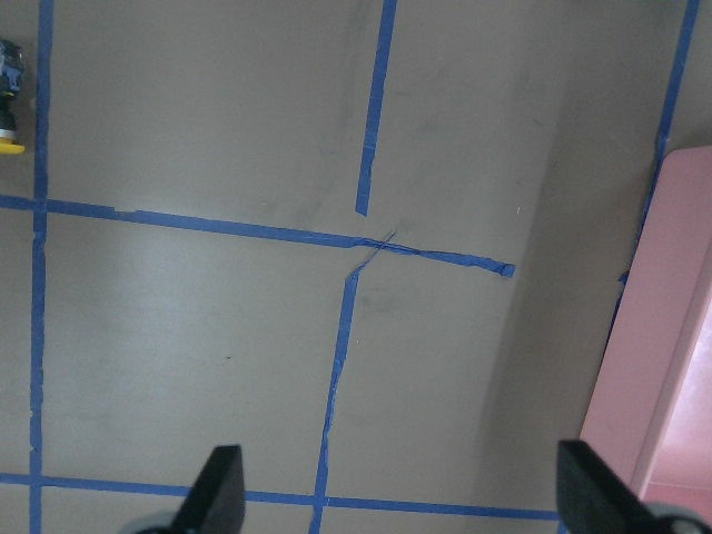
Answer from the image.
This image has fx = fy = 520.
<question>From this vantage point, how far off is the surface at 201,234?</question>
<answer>40 cm.</answer>
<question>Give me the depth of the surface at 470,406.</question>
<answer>45 cm.</answer>
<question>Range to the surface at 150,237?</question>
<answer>40 cm.</answer>
